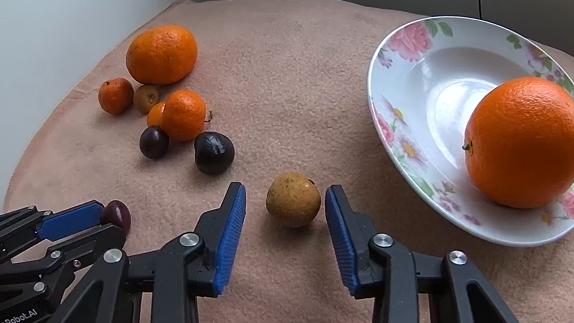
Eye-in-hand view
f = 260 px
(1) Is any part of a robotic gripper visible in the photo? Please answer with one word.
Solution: Yes
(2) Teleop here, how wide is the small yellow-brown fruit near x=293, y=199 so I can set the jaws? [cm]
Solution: 2.7
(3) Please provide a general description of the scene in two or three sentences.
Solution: Several round, fruit-like items in orange, brown and dark tones are arranged on a pinkish-beige surface. A white plate with a floral pattern on the right holds a large orange fruit. Black gripper fingers with blue pads extend into view from the bottom and the left.
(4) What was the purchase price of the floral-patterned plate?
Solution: The purchase price of the plate cannot be determined from the photo.
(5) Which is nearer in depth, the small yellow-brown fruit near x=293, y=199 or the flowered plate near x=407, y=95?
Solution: small yellow-brown fruit
